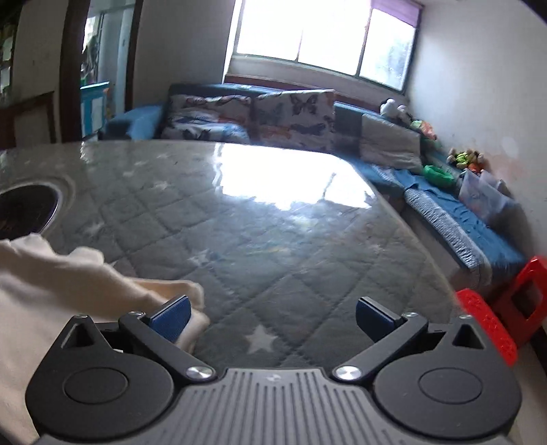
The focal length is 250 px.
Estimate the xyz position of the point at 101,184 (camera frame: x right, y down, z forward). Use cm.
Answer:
(-25.0, -7.8, 30.1)

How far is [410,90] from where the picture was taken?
2335 millimetres

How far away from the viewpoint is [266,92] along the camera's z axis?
173.0cm

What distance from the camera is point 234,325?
17.3 cm

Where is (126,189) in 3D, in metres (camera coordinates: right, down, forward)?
(-0.200, -0.065, 0.298)

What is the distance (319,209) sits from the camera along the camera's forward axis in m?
0.333

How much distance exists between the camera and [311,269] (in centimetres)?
23.5

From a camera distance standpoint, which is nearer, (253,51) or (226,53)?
(226,53)

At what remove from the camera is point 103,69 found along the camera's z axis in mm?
2727

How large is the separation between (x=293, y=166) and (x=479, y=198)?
1.634 meters

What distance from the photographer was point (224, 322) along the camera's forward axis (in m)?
0.173

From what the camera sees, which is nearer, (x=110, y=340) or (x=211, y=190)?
(x=110, y=340)

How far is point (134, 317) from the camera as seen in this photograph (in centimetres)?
8.2

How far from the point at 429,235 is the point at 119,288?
152.3 centimetres

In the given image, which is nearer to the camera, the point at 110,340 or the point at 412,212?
the point at 110,340

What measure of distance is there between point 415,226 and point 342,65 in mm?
2050

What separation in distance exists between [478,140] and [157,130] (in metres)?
2.523

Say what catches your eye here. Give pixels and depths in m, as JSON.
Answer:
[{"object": "sofa", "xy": [308, 123], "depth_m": 1.748}]
